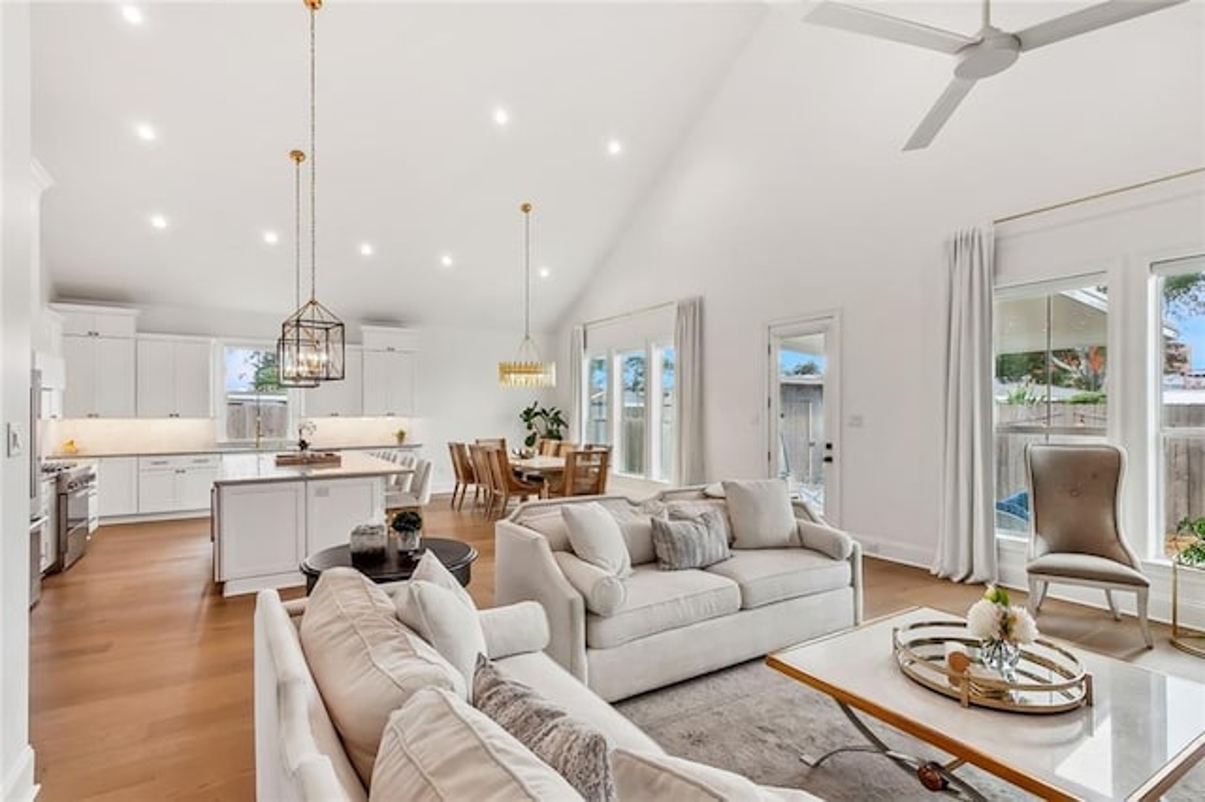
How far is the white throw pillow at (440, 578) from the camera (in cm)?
204.2
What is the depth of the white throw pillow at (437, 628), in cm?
162.4
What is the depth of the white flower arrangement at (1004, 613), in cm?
212.5
